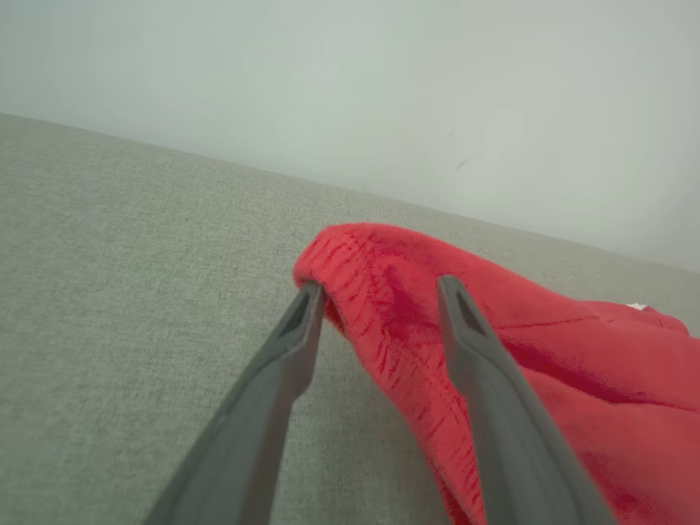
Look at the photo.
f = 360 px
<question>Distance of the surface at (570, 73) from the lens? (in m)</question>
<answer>It's roughly 0.415 metres from the lens.</answer>
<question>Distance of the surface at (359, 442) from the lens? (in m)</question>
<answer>It's roughly 0.148 metres from the lens.</answer>
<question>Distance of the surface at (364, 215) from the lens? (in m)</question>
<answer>It's roughly 0.302 metres from the lens.</answer>
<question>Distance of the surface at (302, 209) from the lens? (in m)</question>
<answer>It's roughly 0.280 metres from the lens.</answer>
